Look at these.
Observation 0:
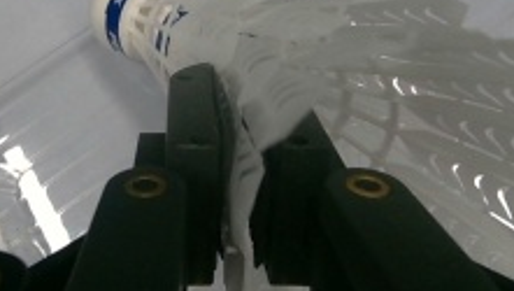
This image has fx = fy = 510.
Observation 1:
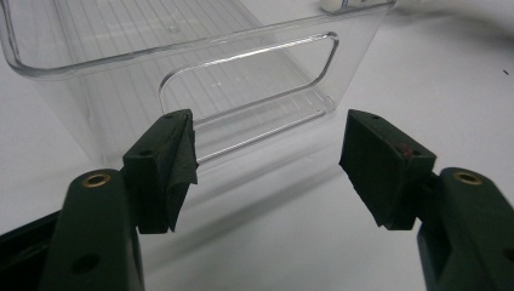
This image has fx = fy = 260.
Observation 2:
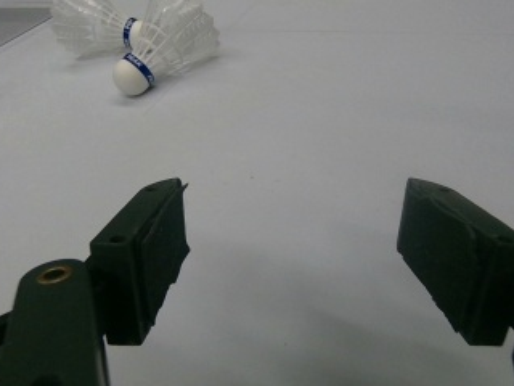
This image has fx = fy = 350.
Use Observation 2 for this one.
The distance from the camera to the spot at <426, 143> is 7.0 inches.
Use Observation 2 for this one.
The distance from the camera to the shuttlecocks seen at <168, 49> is 9.8 inches.
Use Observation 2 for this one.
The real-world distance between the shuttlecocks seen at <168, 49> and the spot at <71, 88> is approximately 3.8 inches.
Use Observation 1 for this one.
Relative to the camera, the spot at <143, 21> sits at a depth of 8.8 inches.
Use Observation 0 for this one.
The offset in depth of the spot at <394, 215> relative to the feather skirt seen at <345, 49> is -3.1 inches.
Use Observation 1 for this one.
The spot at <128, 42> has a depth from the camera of 8.1 inches.
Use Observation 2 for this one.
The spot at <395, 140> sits 7.2 inches from the camera.
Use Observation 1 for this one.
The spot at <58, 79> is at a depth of 3.0 inches.
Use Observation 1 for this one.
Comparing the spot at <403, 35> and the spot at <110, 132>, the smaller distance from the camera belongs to the spot at <110, 132>.
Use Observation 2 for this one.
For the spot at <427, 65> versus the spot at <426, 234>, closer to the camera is the spot at <426, 234>.
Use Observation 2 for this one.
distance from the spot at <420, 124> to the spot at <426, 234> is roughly 4.9 inches
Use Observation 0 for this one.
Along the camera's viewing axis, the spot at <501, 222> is 5.8 inches out.
